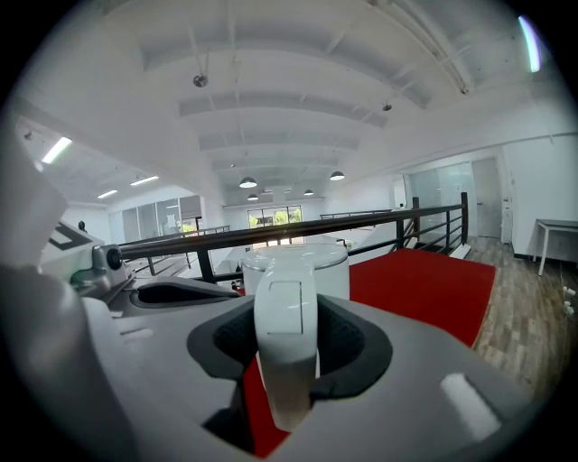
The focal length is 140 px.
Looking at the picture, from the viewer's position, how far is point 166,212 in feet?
13.517

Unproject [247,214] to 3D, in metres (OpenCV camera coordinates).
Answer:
(-2.285, -0.734, 6.853)

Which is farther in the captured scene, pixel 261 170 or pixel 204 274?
pixel 261 170

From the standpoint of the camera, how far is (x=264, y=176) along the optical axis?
625.2 cm

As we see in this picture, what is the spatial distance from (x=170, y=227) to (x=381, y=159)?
25.813 feet

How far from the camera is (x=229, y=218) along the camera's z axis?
661.8cm

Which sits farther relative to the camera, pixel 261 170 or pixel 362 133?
pixel 261 170

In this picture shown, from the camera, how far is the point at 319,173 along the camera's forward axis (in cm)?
658.6

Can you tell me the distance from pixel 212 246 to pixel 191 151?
3.932 metres

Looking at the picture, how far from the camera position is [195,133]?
2.782 metres

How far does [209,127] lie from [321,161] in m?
4.356

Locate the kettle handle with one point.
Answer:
(286, 334)

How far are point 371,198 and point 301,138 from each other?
10.818ft

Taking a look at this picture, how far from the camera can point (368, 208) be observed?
4929 mm

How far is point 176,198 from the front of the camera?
13.727 ft

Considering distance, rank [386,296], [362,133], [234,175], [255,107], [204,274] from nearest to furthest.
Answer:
[386,296] → [204,274] → [255,107] → [362,133] → [234,175]

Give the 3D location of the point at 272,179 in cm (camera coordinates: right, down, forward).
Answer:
(-99.7, -249.8, 662.7)

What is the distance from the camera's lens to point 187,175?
117.40 inches
